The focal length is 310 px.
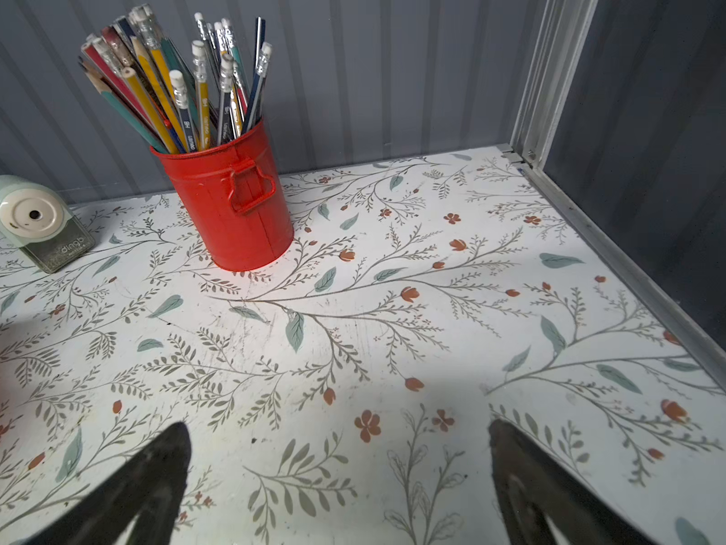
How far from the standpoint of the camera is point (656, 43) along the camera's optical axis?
0.910 ft

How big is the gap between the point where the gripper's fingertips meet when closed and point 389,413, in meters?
0.11

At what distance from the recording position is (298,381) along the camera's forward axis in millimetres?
216

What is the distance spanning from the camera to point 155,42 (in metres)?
0.18

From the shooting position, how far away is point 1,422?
208 millimetres

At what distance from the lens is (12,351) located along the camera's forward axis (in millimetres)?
249

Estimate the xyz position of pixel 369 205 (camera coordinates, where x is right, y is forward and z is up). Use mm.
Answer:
(6, 350, 72)

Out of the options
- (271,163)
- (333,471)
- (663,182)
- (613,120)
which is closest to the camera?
(333,471)

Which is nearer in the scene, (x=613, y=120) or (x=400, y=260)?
(x=400, y=260)

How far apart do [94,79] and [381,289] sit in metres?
0.24

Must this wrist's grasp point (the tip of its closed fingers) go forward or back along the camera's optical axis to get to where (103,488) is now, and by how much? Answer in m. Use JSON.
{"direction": "back", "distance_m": 0.029}

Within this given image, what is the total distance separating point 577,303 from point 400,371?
0.14 metres

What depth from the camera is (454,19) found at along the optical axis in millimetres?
357

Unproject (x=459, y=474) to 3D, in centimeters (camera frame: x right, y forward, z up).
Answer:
(5.2, 17.3, -10.3)

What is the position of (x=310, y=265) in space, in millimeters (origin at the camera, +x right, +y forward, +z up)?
(-52, 294, 7)

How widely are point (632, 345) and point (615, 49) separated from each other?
0.28m

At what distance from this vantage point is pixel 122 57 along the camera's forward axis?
180 millimetres

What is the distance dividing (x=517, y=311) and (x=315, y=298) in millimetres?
161

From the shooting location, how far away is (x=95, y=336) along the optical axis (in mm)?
255

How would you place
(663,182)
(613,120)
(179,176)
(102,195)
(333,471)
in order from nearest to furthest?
(333,471) < (179,176) < (663,182) < (613,120) < (102,195)

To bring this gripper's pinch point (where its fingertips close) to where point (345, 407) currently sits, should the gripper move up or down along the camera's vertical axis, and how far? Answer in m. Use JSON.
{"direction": "down", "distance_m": 0.034}

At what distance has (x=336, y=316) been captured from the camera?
251mm

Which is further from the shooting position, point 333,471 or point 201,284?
point 201,284

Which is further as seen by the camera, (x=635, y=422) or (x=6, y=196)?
(x=6, y=196)

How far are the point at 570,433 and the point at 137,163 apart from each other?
566mm

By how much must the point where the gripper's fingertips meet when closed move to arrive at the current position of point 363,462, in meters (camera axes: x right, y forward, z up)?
(0.007, 0.085, -0.054)

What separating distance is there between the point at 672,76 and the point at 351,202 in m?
0.29
